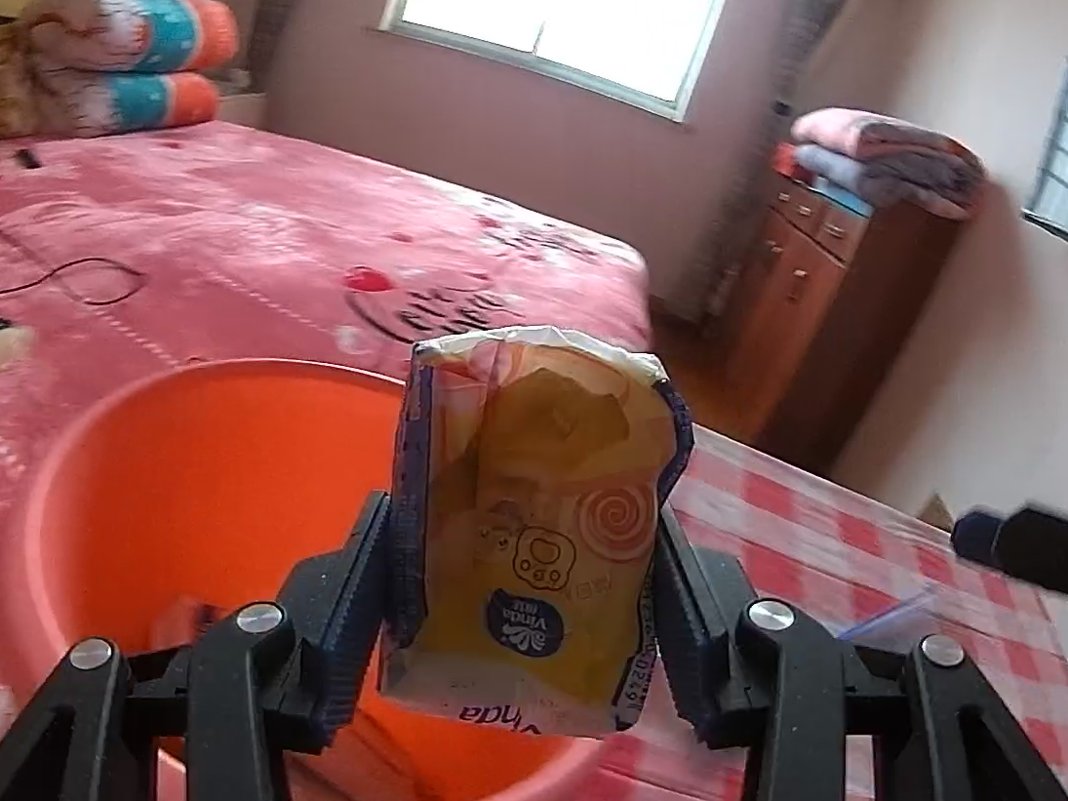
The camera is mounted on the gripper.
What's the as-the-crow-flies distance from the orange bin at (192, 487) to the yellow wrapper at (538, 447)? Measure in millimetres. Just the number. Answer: 205
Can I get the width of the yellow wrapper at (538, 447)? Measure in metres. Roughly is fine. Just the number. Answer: 0.05
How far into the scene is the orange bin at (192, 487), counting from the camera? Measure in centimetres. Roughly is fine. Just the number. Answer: 24
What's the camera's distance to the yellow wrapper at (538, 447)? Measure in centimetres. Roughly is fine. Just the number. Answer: 10
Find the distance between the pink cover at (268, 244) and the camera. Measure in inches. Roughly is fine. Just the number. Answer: 37
